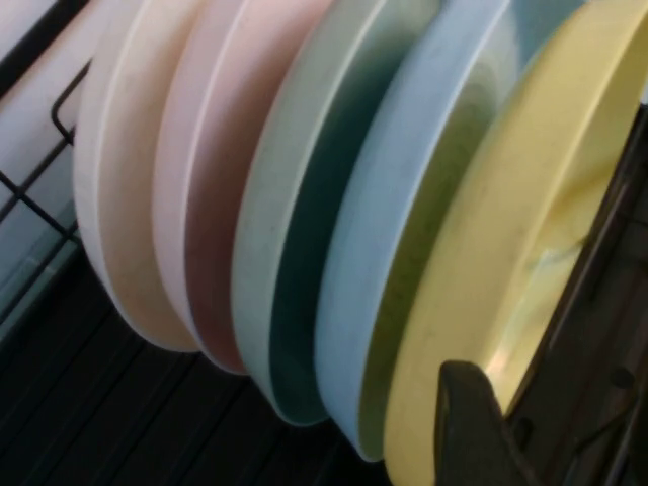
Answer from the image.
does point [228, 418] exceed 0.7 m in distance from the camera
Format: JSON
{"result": false}
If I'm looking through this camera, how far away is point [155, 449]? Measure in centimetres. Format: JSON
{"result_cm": 31.3}
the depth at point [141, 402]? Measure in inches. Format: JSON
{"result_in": 12.8}
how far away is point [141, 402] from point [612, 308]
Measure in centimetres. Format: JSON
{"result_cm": 24.6}
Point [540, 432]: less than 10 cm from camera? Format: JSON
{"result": false}
